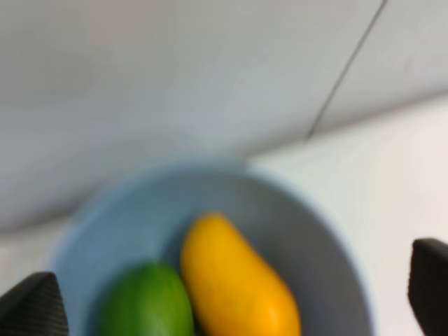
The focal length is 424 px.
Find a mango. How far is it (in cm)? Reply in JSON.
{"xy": [238, 281], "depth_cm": 29.2}
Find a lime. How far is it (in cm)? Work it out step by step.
Pixel: (148, 304)
Edges: (104, 298), (188, 298)
Size in the image = 188 − 104 = 84 px
True size ≈ 5.5 cm
Depth = focal length × true size ÷ size in the image = 424 × 5.5 ÷ 84 = 27.8 cm
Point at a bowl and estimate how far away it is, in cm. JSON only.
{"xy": [322, 245], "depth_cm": 32.2}
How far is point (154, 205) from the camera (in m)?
0.32
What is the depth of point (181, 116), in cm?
33.0
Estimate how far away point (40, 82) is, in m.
0.24
